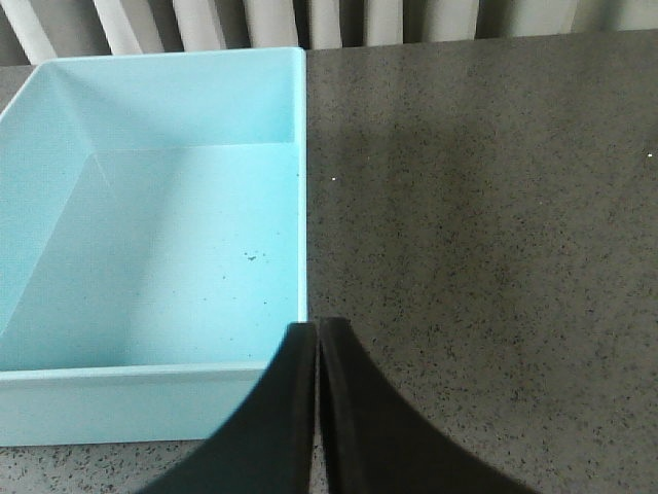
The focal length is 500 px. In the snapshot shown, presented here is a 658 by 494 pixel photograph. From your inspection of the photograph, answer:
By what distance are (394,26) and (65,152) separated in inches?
16.65

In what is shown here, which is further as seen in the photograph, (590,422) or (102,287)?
(102,287)

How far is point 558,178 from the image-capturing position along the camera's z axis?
0.46 meters

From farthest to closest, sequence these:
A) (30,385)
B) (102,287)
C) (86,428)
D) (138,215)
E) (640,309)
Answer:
(138,215) > (102,287) > (640,309) > (86,428) > (30,385)

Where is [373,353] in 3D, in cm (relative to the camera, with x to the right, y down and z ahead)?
(3.0, 8.9, 35.0)

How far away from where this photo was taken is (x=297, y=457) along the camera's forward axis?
0.213 feet

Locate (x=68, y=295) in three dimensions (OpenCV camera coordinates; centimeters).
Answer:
(-20.2, 5.5, 39.3)

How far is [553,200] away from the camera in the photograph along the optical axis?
1.460 feet

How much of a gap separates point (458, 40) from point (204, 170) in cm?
38.3

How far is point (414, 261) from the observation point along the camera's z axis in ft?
1.33

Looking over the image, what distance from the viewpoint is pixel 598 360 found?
1.110 ft

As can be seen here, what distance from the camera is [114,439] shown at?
30.6cm

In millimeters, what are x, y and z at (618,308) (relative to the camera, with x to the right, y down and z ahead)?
(207, 60, 365)

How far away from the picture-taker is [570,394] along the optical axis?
1.060ft

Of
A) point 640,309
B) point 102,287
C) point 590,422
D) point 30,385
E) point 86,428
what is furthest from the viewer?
point 102,287

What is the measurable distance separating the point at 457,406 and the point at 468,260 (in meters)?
0.12

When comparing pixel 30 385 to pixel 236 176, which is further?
pixel 236 176

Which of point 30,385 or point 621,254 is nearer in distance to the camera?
point 30,385

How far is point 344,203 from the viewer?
0.46 m

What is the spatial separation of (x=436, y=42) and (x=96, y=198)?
453mm

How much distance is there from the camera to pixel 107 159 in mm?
512

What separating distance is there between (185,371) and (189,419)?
0.207ft

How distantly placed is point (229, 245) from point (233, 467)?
366 millimetres
